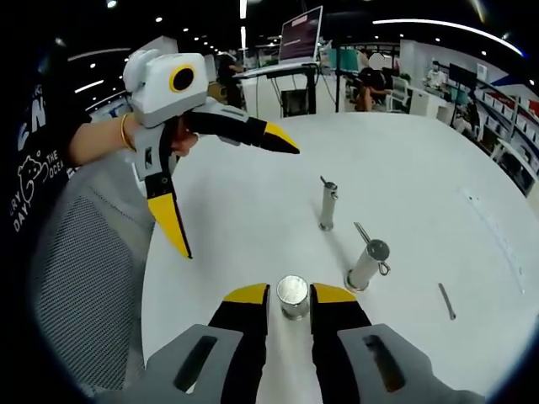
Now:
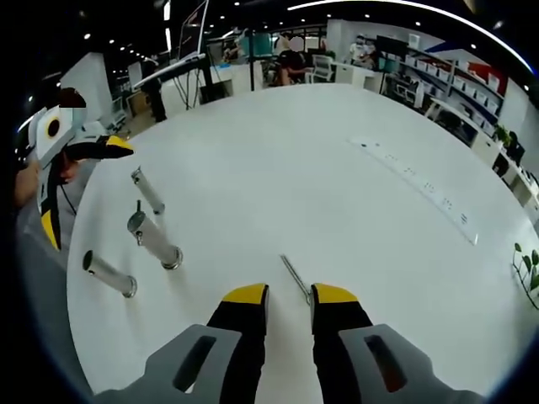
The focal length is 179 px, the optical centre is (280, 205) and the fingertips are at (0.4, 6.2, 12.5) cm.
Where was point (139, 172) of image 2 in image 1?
[331, 185]
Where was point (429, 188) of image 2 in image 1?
[505, 244]
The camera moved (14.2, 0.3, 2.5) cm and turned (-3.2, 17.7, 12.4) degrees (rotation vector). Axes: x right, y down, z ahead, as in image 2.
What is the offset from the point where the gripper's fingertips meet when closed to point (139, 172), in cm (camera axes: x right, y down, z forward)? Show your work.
Same point in image 1: (331, 185)
Lens distortion: too large to triangulate
Depth ≈ 14.4 cm
Right of the camera ≈ -15.1 cm
Down from the camera ≈ -3.5 cm
From the fingertips = (right, down, depth) - fingertips = (-15.1, -3.5, 14.4) - (0.4, 6.2, 12.5) = (-15.5, -9.7, 1.9) cm
If I closed now, would that point be between the fingertips? no
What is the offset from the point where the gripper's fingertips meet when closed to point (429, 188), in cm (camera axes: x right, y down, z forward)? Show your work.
Same point in image 1: (505, 244)
Lens distortion: too large to triangulate
Depth ≈ 21.3 cm
Right of the camera ≈ 23.9 cm
Down from the camera ≈ -2.7 cm
From the fingertips = (right, down, depth) - fingertips = (23.9, -2.7, 21.3) - (0.4, 6.2, 12.5) = (23.5, -8.9, 8.8) cm
If I closed now, would that point be between the fingertips? no
